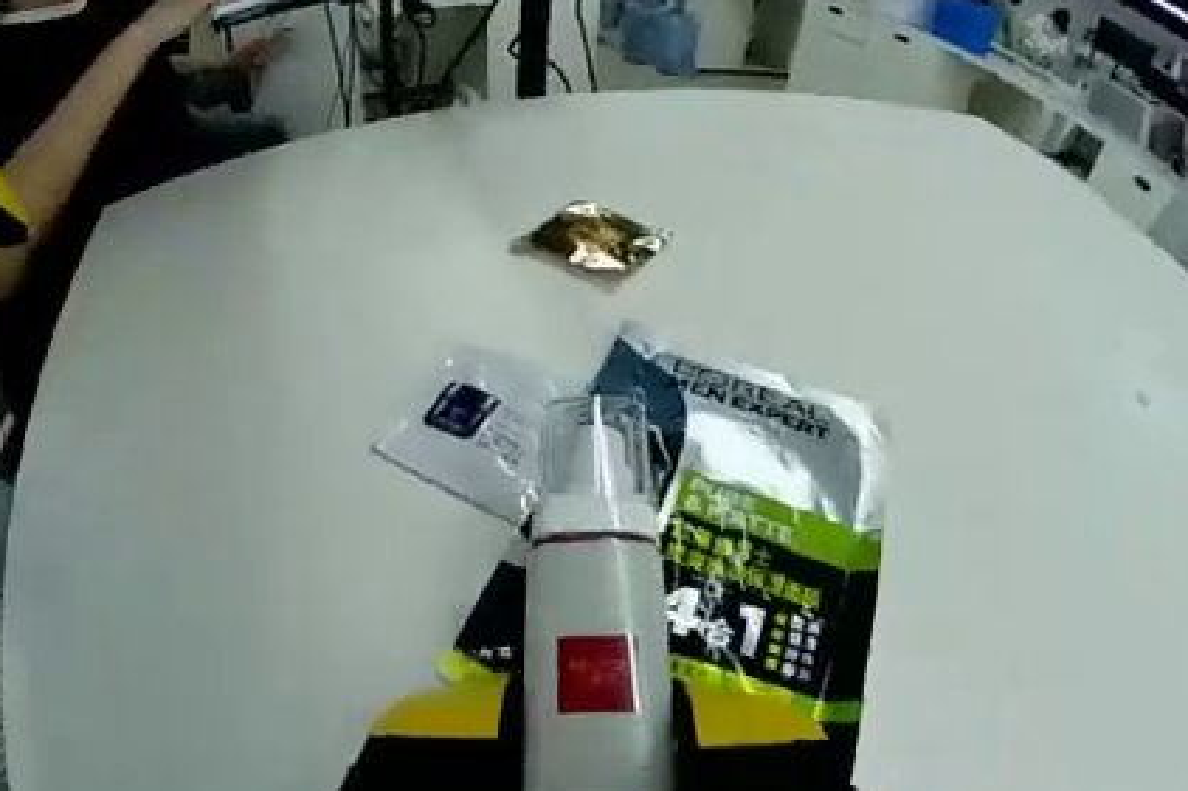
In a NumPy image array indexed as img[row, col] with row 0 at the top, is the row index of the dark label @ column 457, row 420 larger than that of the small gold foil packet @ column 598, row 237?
yes

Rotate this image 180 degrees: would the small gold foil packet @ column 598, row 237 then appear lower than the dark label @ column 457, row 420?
yes

